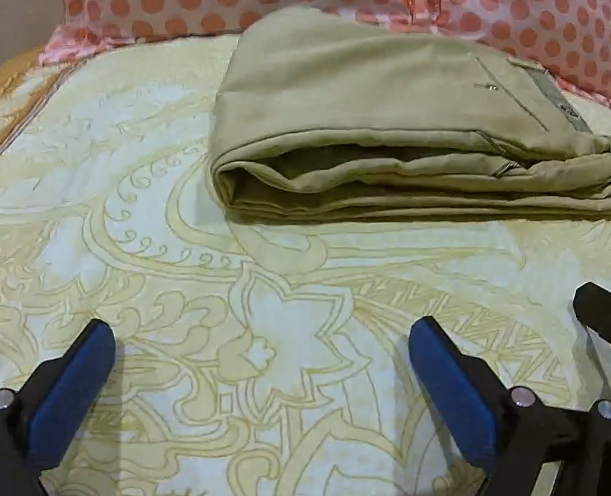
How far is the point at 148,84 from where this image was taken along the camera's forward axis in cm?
25.3

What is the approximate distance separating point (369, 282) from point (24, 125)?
0.293 metres

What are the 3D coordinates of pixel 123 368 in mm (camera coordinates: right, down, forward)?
(-61, 43, 107)

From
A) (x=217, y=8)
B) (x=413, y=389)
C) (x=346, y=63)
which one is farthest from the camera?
(x=217, y=8)

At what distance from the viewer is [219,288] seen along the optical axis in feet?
0.436

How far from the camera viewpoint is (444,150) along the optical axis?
6.03 inches

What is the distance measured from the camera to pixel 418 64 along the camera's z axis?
9.94 inches

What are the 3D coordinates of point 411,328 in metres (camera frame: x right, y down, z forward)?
(0.037, 0.028, 0.117)

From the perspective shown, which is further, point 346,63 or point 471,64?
point 471,64

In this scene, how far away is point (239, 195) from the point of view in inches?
5.97

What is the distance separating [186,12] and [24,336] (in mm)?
376

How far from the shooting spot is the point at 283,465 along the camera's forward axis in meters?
0.093

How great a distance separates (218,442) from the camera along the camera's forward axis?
0.314 ft

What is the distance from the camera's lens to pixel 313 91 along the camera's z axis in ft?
0.672

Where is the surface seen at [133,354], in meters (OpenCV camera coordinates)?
(-0.059, 0.038, 0.111)

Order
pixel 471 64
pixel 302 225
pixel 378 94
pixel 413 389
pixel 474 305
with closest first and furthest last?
pixel 413 389
pixel 474 305
pixel 302 225
pixel 378 94
pixel 471 64

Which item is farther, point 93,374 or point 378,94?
point 378,94

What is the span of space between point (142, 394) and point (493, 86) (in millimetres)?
322

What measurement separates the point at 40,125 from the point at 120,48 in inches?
7.19

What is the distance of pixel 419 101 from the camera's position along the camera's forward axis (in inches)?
8.17

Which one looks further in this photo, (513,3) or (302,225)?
(513,3)

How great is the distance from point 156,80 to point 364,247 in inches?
9.14

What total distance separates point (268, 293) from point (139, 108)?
0.599ft
